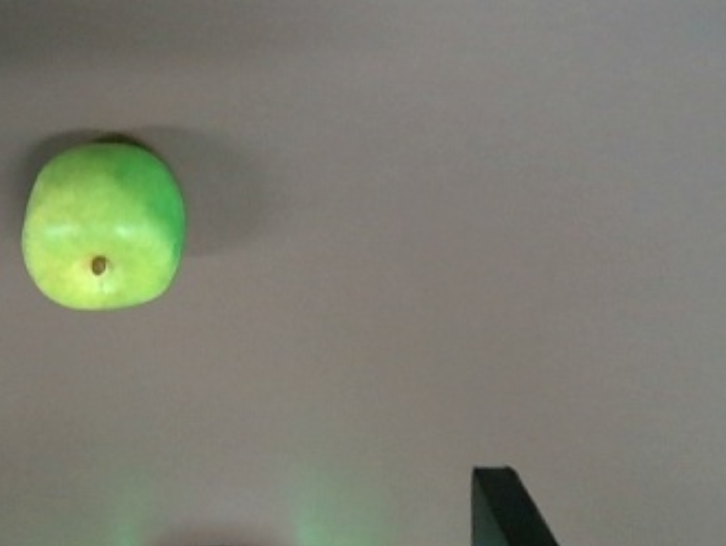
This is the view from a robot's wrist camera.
Does the apple seen at [104, 223] lie farther from the camera than the spot at [700, 542]? Write 1 for yes and 0 for no. 0
how far the apple seen at [104, 223] from the spot at [291, 514]
Report lengths in mm. Number only. 326
Checking: how far is the spot at [139, 69] from my camera right now, in mm? Number only. 395
How far into the scene is the spot at [291, 514], counting from the camera, in mm? Number only. 628
Which of these two is further from the camera: the spot at [588, 417], the spot at [559, 269]? spot at [588, 417]
Range to the spot at [458, 346], in mm? Number only. 535
Is distance camera to the spot at [161, 496] smaller than 260 millimeters? Write 1 for yes and 0 for no. 0
